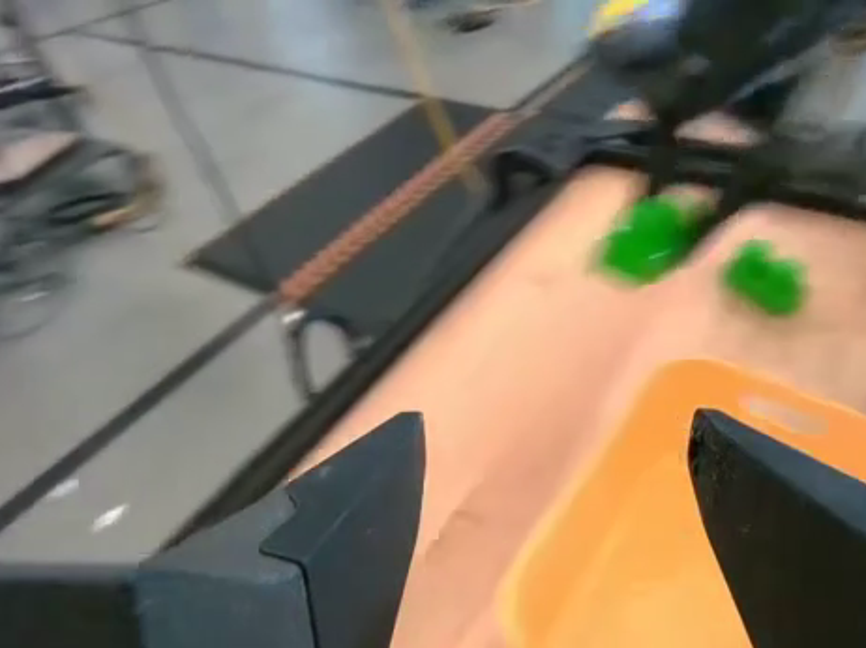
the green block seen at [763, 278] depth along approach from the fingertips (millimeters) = 389
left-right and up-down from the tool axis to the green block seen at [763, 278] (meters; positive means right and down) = +0.202, +0.064
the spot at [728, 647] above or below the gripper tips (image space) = below
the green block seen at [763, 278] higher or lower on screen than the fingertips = higher
